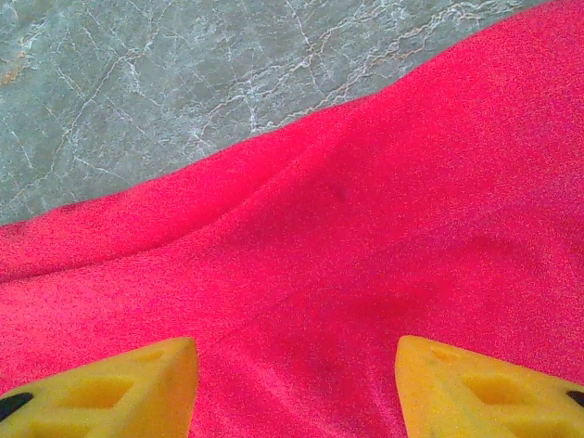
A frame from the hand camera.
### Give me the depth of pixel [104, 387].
72 mm.

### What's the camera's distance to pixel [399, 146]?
124 mm.

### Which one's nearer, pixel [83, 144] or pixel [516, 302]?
Pixel [516, 302].

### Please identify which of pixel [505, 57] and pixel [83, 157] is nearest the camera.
Pixel [505, 57].

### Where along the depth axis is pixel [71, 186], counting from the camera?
183 mm.

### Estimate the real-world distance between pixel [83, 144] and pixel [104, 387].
142 mm.

